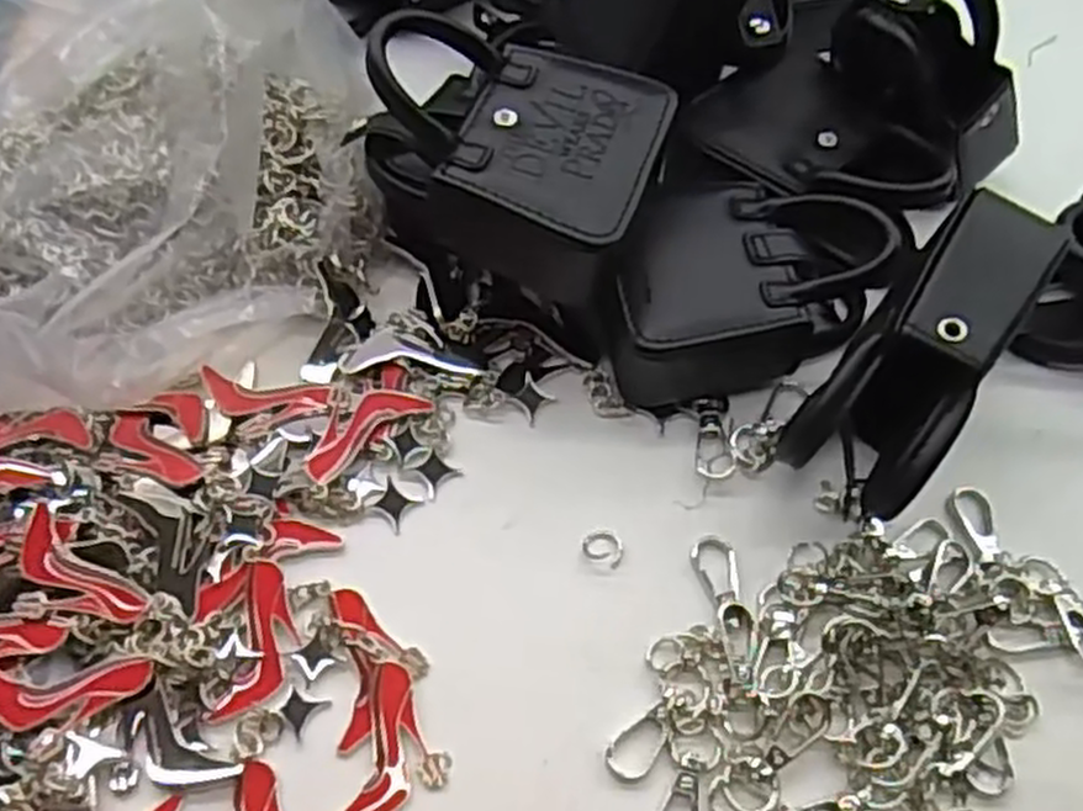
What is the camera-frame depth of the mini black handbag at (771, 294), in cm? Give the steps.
Edges: (604, 281), (886, 279)
Real size across the view: about 9.9 cm
Size in pixels = sqrt((886 - 604)^2 + (281 - 279)^2) = 282 px
Focal length: about 960 px
Depth = focal length * real size / size in pixels = 960 * 9.9 / 282 = 33.7 cm
